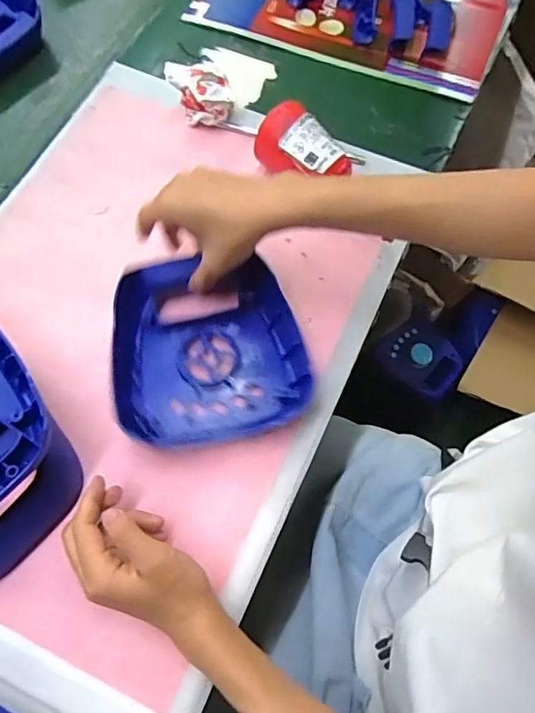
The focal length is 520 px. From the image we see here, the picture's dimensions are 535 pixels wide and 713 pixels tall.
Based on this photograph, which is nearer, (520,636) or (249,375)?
(520,636)

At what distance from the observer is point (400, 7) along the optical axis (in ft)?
2.246

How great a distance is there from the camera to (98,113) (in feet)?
2.003

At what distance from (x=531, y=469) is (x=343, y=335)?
0.655 feet

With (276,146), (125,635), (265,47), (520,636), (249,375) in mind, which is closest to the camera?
(520,636)

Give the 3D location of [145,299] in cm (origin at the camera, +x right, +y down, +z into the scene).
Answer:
(-11.4, -5.0, 47.8)

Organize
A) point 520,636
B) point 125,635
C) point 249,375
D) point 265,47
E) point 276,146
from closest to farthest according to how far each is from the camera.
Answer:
point 520,636, point 125,635, point 249,375, point 276,146, point 265,47

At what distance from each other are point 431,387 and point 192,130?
715 millimetres

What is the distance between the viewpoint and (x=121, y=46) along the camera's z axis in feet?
2.188

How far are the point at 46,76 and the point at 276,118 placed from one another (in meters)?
0.326

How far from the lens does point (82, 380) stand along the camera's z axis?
47.9 cm

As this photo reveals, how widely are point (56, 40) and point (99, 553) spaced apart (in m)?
0.634

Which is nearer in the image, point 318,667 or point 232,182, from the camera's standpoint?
point 232,182

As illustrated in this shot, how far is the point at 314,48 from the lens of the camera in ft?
2.196

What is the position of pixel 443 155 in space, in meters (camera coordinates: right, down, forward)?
(0.197, -0.223, 0.615)

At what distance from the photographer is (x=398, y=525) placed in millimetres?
568

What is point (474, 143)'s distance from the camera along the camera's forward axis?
1000 mm

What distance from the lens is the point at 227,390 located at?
464 millimetres

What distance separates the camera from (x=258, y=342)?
48.4 centimetres

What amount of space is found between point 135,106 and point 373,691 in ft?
2.245

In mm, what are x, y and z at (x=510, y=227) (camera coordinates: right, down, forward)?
(176, -91, 395)

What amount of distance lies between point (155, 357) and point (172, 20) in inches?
18.42

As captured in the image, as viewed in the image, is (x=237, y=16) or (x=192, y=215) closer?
(x=192, y=215)
